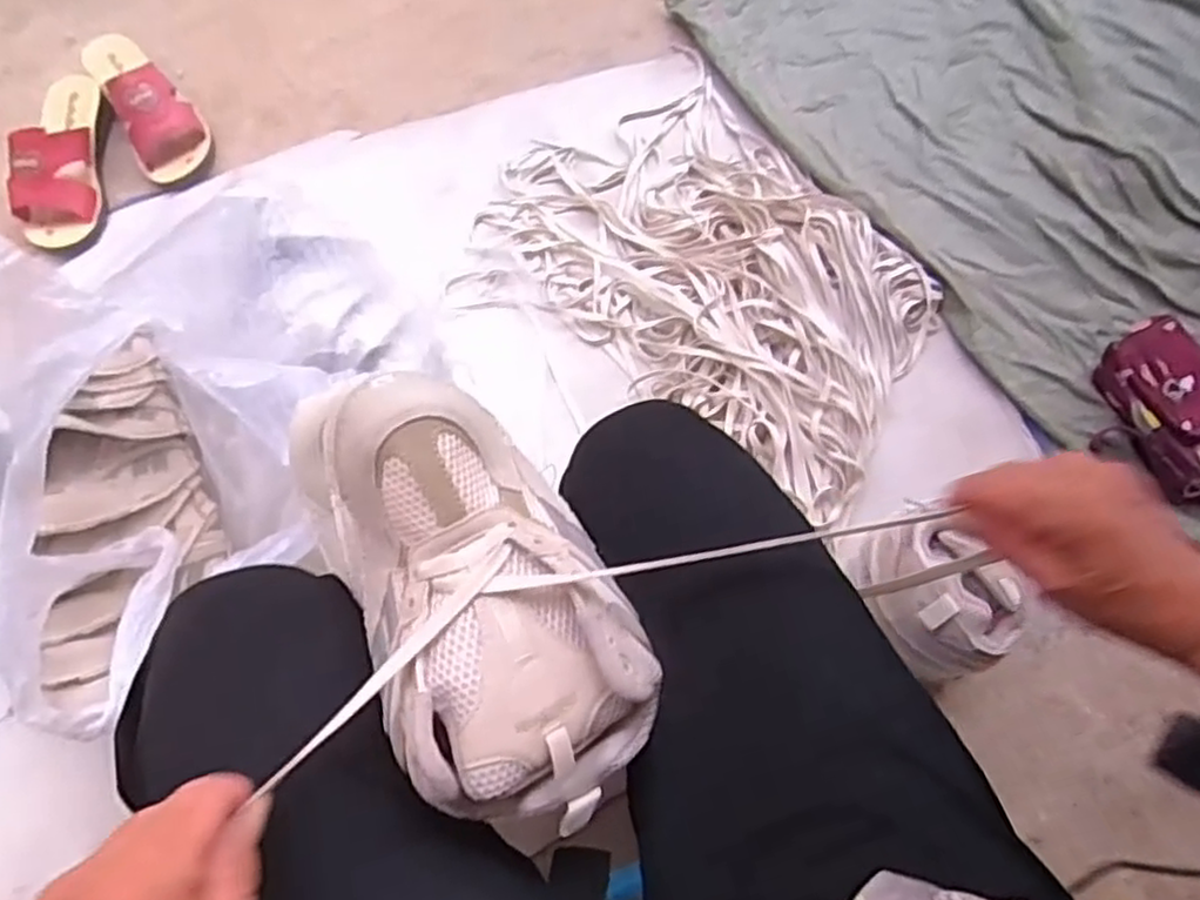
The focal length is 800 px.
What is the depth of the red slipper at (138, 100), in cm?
93.6
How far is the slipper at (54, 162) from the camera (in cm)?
91.0
